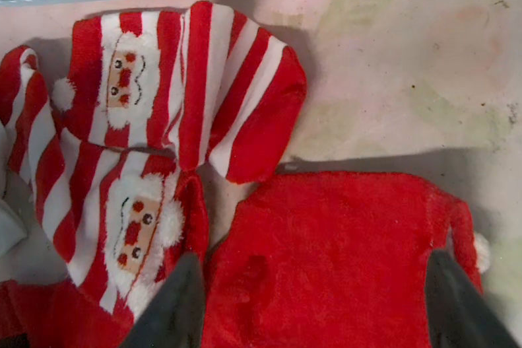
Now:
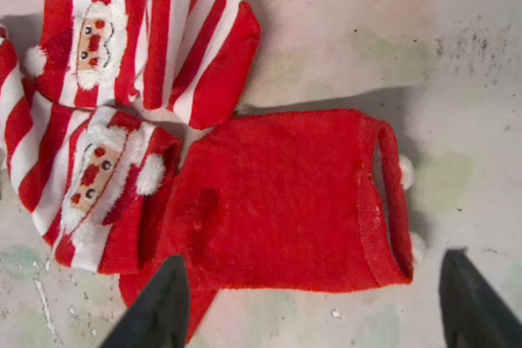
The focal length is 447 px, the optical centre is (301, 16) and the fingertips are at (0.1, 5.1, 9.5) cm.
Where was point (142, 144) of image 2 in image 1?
[170, 188]
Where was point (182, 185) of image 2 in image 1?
[229, 252]
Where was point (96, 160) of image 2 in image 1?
[136, 215]
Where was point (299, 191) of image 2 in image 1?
[357, 264]
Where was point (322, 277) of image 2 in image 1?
out of view
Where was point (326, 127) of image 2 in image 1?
[387, 195]
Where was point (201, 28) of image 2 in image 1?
[239, 71]
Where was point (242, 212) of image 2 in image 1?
[293, 284]
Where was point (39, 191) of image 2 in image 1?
[72, 236]
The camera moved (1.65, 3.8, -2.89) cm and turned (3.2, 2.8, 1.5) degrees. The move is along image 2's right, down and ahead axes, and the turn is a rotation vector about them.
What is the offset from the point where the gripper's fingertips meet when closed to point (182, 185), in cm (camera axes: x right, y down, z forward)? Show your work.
In image 1: (229, 252)
Lens distortion: small
Corrected for the turn = (229, 252) rotated by (-3.2, -2.8, -1.5) degrees = (211, 289)
Disparity in y = 289 - 185 = 104 px
Pixels from centre = 289 - 16 = 273 px
Depth = (focal length · move down - pixels from centre · move ahead) / disparity = (447 · 3.8 - 273 · (-2.89)) / 104 = (1698.6 - (-788.97)) / 104 = 2487.57 / 104 = 23.9 cm
Right of the camera ≈ -6.4 cm
Down from the camera ≈ 8.5 cm
Offset = (right, down, depth) - fingertips = (-6.4, 8.5, 23.9) - (0.1, 5.1, 9.5) = (-6.5, 3.4, 14.4) cm
Is that point where the fingertips would close? no
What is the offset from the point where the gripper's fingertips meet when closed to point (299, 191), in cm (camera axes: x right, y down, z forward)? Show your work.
In image 1: (357, 264)
Lens distortion: small
Corrected for the turn = (357, 264) rotated by (-3.2, -2.8, -1.5) degrees = (343, 295)
Disparity in y = 295 - 191 = 104 px
Pixels from centre = 295 - 16 = 279 px
Depth = (focal length · move down - pixels from centre · move ahead) / disparity = (447 · 3.8 - 279 · (-2.89)) / 104 = (1698.6 - (-806.31)) / 104 = 2504.91 / 104 = 24.1 cm
Right of the camera ≈ -0.1 cm
Down from the camera ≈ 8.8 cm
Offset = (right, down, depth) - fingertips = (-0.1, 8.8, 24.1) - (0.1, 5.1, 9.5) = (-0.2, 3.7, 14.6) cm
Is that point where the fingertips would close? no
